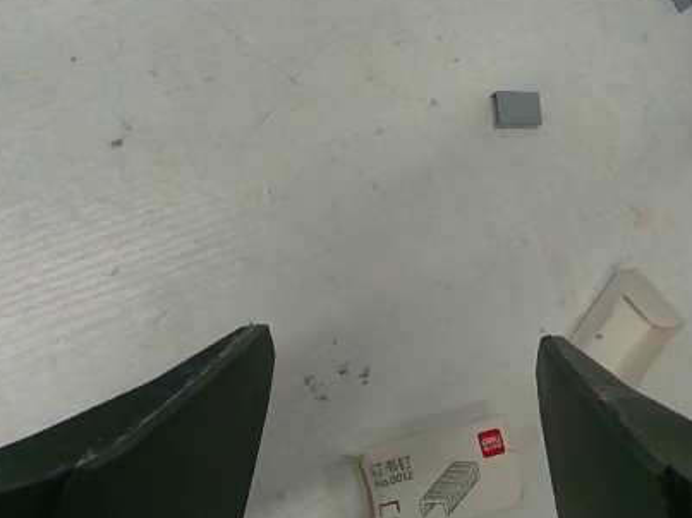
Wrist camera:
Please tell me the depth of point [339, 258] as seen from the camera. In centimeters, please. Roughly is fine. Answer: 23 centimeters
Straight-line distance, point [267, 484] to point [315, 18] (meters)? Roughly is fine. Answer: 0.16 meters
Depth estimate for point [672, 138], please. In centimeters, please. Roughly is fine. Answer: 27 centimeters
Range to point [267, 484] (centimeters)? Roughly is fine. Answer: 22 centimeters
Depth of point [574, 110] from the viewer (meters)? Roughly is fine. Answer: 0.26 meters
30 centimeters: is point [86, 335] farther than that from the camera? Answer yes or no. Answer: No
